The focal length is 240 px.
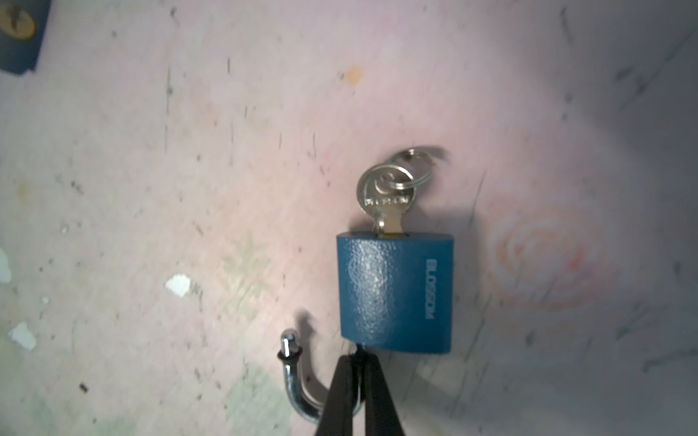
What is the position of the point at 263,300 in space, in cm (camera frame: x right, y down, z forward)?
(-3.7, 2.8, 10.1)

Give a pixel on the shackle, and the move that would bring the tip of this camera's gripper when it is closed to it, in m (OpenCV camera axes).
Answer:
(298, 392), offset (-0.022, 0.011, 0.004)

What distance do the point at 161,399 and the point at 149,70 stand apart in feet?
0.439

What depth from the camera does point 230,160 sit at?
0.096 metres

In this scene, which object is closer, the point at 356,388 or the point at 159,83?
the point at 356,388

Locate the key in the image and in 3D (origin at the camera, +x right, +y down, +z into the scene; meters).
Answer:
(388, 199), at (0.011, -0.009, 0.084)

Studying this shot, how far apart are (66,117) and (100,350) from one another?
0.322ft

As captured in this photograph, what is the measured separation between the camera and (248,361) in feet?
0.344

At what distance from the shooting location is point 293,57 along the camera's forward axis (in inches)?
3.49

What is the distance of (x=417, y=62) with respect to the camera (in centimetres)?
8.3

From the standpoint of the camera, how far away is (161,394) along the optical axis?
0.113 m

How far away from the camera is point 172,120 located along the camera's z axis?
9.8cm

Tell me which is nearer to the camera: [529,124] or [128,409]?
[529,124]

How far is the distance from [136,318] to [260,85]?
0.362 feet

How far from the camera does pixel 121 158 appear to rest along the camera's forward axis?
103mm

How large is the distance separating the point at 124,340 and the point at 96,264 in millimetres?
35

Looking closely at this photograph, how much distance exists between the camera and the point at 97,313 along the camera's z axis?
0.113 metres

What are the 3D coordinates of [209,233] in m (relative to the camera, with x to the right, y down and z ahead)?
(-0.060, 0.002, 0.101)

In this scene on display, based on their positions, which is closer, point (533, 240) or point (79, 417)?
point (533, 240)
